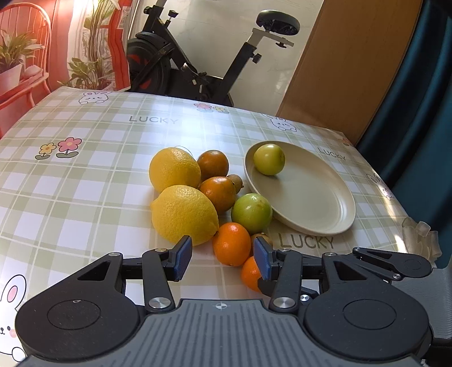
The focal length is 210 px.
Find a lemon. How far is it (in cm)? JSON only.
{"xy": [182, 211], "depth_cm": 17.4}
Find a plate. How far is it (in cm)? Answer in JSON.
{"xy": [308, 195], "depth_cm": 31.0}
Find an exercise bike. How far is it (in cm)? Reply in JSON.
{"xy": [154, 46], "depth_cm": 90.9}
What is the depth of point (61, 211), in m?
0.19
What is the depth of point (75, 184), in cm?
21.6
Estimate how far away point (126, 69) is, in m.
0.96
